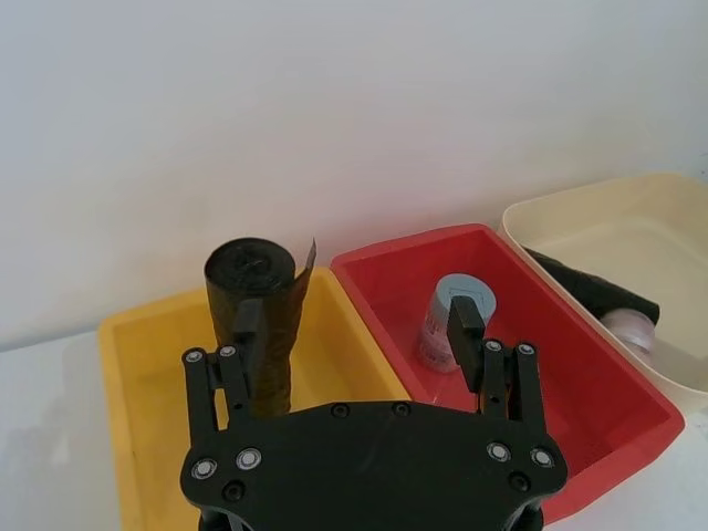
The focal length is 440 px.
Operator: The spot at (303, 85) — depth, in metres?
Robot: 0.321 metres
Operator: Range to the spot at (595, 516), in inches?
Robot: 13.2 inches
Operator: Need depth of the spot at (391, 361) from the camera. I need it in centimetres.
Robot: 32.1 centimetres
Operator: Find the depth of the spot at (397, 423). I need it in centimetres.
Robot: 11.5 centimetres
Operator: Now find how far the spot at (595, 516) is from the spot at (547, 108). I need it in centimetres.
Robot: 38.2 centimetres
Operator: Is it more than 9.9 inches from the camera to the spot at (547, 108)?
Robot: yep
